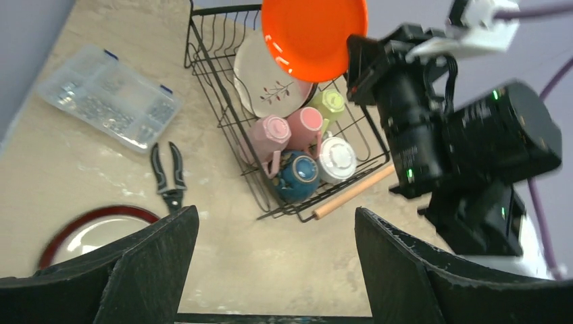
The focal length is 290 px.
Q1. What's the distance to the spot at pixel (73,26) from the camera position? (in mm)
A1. 585

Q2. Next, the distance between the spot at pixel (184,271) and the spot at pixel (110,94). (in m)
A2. 0.541

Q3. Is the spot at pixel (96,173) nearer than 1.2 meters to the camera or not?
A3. Yes

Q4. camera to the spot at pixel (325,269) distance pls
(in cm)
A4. 67.1

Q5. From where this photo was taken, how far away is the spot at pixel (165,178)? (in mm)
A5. 566

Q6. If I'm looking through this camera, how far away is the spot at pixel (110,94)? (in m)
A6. 0.547

